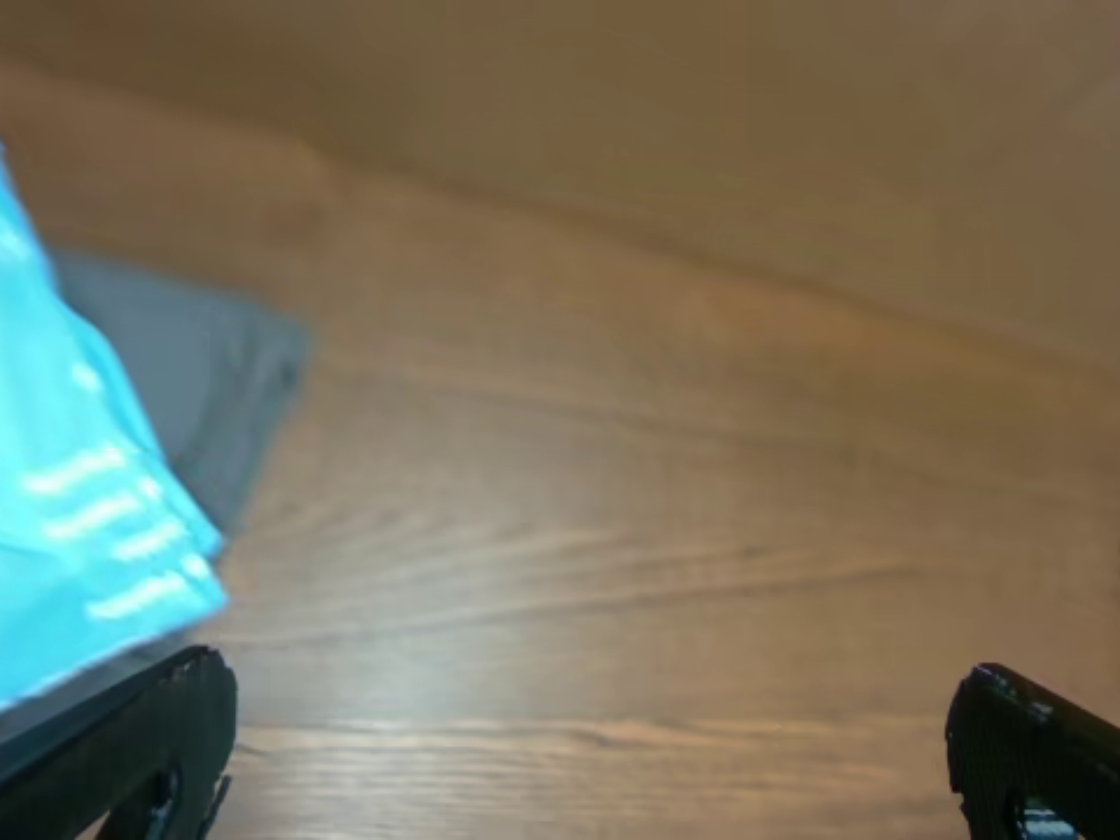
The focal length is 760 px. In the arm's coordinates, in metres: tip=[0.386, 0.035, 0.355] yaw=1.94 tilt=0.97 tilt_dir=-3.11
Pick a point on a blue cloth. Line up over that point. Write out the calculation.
Blue cloth: at (31, 537)
Where the gripper would land: (289, 751)
Error right in the picture ~ -0.120 m
Error up in the picture ~ 0.077 m
Picture right, in the arm's axes = (cos(yaw), sin(yaw)) = (cos(1.94), sin(1.94)) = (-0.361, 0.933)
Picture up, in the arm's axes = (-sin(yaw), cos(yaw)) = (-0.933, -0.361)
Move = error right * picture right + error up * picture up = -0.120 * (-0.361, 0.933) + 0.077 * (-0.933, -0.361) = (-0.029, -0.140) m
New position = tip + move = (0.386, 0.035) + (-0.029, -0.140) = (0.357, -0.105) m
Length of the move = sqrt((-0.029)**2 + (-0.140)**2) = 0.143 m
Already lined up (within 0.02 m)? 0.143 >= 0.02, so no
